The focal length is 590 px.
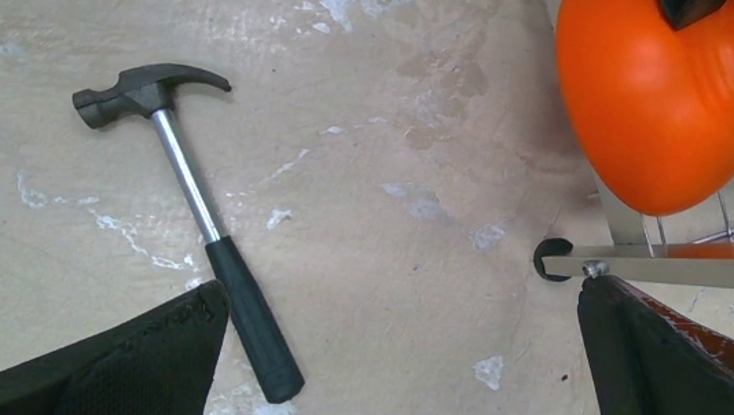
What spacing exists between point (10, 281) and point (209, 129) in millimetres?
108

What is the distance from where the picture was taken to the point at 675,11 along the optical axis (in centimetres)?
19.5

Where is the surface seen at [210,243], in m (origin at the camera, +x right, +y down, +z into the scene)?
(-0.070, 0.016, 0.281)

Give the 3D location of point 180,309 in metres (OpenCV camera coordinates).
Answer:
(-0.038, 0.021, 0.129)

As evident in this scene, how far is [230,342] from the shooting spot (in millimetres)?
291

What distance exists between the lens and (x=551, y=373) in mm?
307

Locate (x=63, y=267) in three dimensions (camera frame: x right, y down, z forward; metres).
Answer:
(-0.134, 0.027, 0.284)

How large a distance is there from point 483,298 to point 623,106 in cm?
13.5

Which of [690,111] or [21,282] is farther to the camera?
[21,282]

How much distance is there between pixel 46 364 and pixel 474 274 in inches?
9.09

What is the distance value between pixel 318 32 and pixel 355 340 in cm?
15.5

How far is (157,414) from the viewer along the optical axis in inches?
4.66

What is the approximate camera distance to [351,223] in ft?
0.98

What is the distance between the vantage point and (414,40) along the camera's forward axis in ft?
1.01

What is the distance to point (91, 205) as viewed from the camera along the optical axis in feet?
0.94

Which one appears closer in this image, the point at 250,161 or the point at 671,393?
the point at 671,393

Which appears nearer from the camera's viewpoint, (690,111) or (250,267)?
(690,111)

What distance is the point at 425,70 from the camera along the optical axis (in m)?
0.31

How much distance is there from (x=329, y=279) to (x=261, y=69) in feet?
0.36

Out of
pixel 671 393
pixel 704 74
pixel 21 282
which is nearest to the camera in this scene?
pixel 671 393

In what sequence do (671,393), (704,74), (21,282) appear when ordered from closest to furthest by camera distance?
(671,393), (704,74), (21,282)

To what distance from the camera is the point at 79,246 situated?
28.6 centimetres

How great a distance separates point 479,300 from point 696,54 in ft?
0.53
